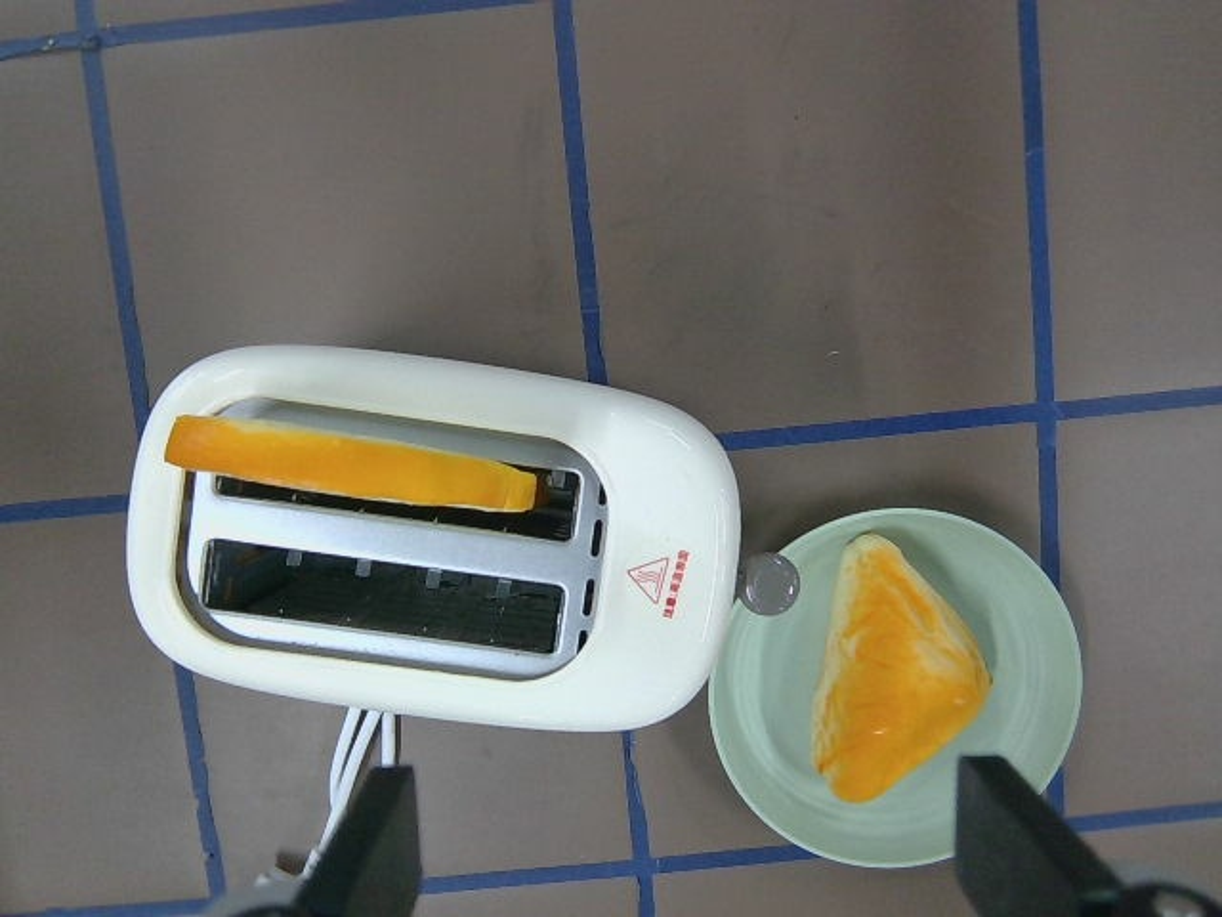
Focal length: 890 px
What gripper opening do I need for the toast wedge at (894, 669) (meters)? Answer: Around 0.083 meters.
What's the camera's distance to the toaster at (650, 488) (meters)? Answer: Around 0.316 meters.
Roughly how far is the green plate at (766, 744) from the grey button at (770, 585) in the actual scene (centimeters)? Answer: Around 18.9 centimeters.
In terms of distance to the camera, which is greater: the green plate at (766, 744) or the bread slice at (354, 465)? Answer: The green plate.
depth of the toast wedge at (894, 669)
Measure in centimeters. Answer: Around 44.3 centimeters.
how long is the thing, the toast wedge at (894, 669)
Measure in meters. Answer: Around 0.116 meters.
